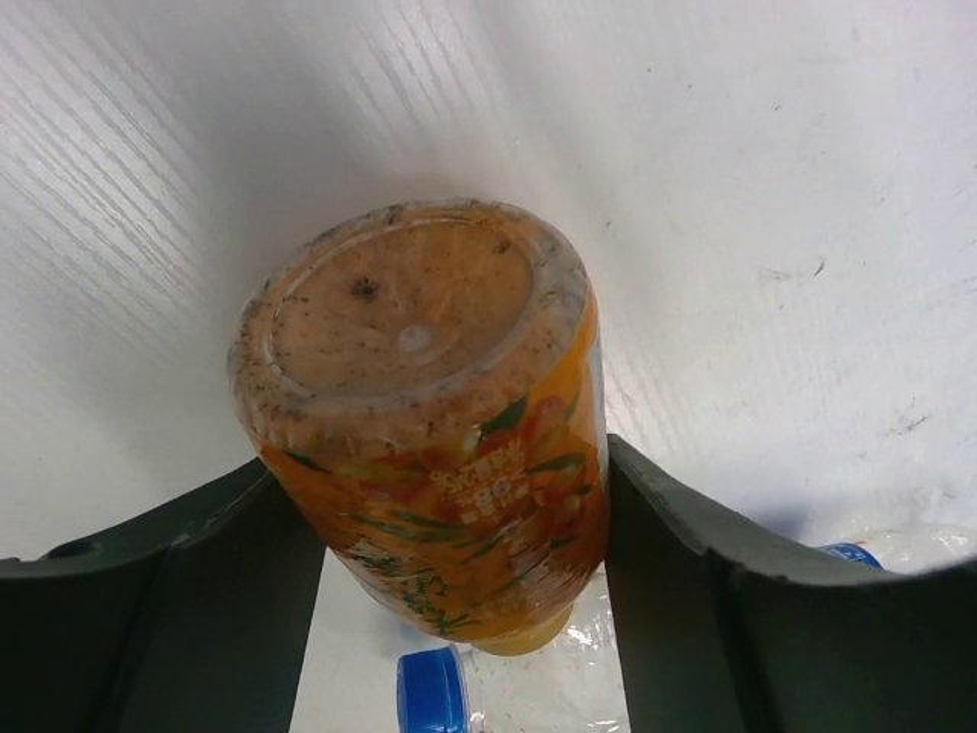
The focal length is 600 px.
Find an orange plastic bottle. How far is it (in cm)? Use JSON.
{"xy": [435, 443], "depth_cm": 8.3}
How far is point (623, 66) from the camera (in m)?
0.134
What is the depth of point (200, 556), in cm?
7.8
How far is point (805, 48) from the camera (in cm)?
14.4
